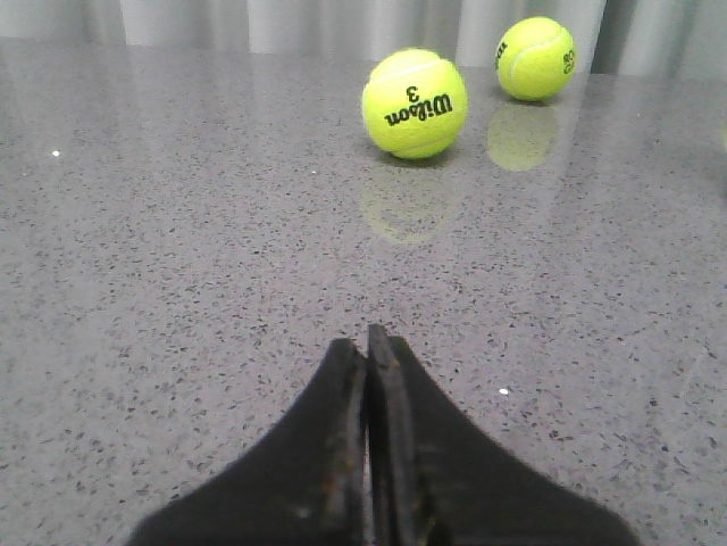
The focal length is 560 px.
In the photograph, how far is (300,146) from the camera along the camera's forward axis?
15.57 inches

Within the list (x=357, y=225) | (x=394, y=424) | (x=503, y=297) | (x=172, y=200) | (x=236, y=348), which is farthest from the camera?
(x=172, y=200)

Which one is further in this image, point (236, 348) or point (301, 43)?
point (301, 43)

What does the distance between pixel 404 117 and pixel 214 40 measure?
0.403 m

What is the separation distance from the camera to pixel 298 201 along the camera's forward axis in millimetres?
320

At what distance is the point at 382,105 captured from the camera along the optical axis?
348 mm

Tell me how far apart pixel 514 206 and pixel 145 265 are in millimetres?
200

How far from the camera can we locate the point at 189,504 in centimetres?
6.0

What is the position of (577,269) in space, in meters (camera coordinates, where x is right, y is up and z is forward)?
(0.101, -0.010, 0.265)

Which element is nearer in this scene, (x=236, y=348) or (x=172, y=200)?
(x=236, y=348)

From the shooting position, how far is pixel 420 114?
0.343 m

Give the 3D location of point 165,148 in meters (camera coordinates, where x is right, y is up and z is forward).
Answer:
(-0.137, 0.068, 0.386)

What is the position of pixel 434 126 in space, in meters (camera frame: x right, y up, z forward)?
(0.044, 0.075, 0.348)

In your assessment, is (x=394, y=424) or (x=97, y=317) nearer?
(x=394, y=424)

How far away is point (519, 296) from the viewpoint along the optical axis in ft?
0.805

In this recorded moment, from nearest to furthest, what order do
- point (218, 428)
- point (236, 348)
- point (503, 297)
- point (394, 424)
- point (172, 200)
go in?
1. point (394, 424)
2. point (218, 428)
3. point (236, 348)
4. point (503, 297)
5. point (172, 200)

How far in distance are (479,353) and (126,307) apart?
145 mm

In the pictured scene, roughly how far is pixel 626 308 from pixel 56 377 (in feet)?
0.738

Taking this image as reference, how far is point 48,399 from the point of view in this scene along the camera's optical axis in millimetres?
189

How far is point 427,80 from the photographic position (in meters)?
0.342

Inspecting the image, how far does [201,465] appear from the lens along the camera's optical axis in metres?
0.168

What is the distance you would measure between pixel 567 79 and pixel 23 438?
46.3 centimetres
